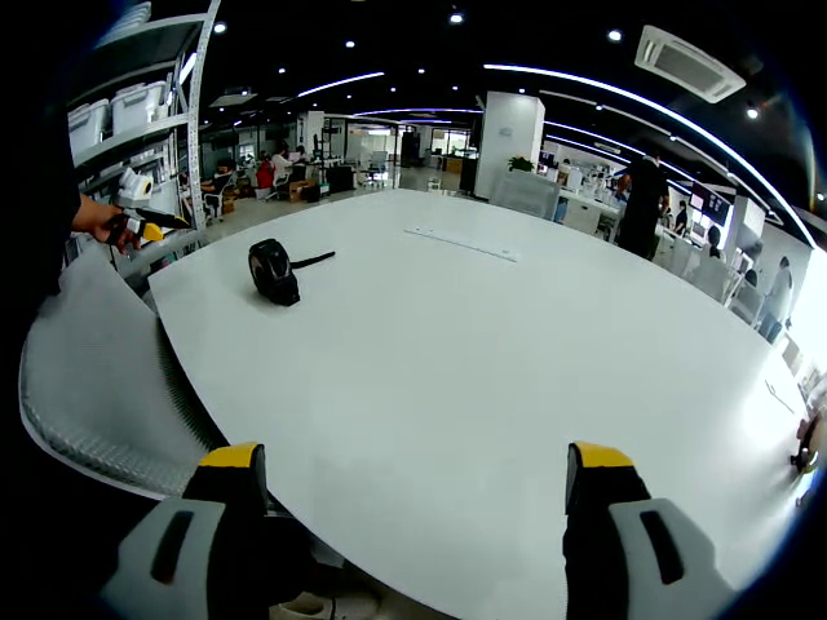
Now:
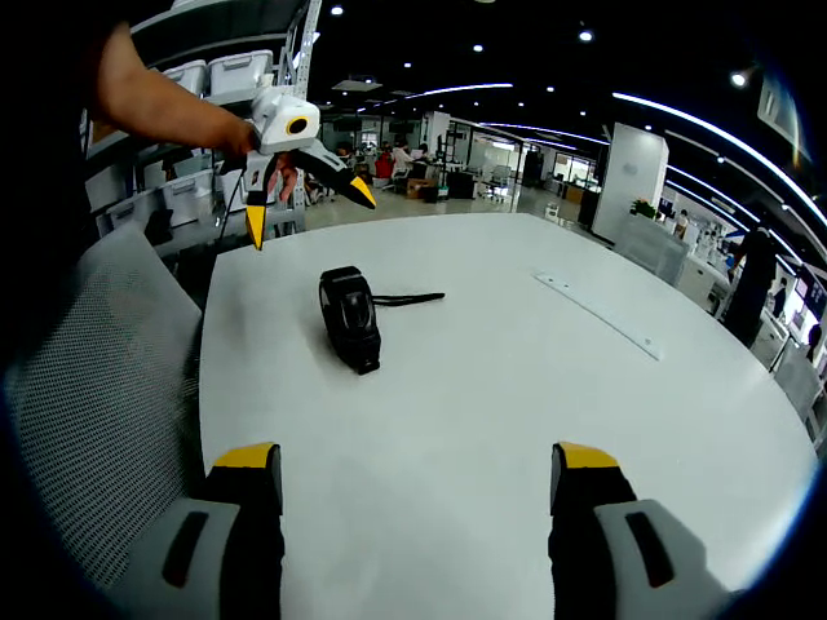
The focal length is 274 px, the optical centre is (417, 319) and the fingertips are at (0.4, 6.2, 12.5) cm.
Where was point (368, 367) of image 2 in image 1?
[293, 299]
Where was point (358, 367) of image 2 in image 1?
[286, 302]
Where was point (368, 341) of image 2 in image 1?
[290, 282]
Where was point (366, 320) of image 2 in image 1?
[286, 271]
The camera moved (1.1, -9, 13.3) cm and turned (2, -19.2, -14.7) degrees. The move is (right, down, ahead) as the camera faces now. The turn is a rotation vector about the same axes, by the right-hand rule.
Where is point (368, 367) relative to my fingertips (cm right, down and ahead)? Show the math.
Same point in image 1: (293, 299)
Lens distortion: too large to triangulate
Estimated depth ≈ 26.9 cm
Right of the camera = (x - centre x) · depth / focal length = (368 - 417) · 26.9 / 274 = -4.8 cm
Down from the camera = (y - centre y) · depth / focal length = (367 - 319) · 26.9 / 274 = 4.7 cm
From the fingertips = (right, down, depth) - fingertips = (-4.8, 4.7, 26.9) - (0.4, 6.2, 12.5) = (-5.2, -1.5, 14.4) cm
Is that point where the fingertips would close? no
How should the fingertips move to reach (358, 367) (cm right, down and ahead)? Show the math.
Same point in image 1: (286, 302)
Lens distortion: too large to triangulate
Estimated depth ≈ 26.7 cm
Right of the camera ≈ -5.9 cm
Down from the camera ≈ 4.8 cm
From the fingertips = (right, down, depth) - fingertips = (-5.9, 4.8, 26.7) - (0.4, 6.2, 12.5) = (-6.3, -1.4, 14.2) cm
Is that point where the fingertips would close? no
